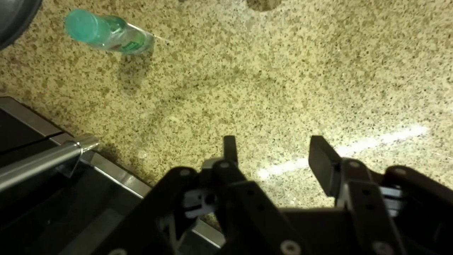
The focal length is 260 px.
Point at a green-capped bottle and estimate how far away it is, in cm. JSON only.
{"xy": [110, 33], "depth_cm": 21.2}
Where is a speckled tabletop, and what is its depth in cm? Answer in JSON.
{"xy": [247, 88], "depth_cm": 30.7}
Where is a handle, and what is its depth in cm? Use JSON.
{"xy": [40, 163], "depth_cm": 20.2}
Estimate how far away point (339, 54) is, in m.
0.293
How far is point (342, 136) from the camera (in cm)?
31.1
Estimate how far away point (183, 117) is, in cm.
31.9
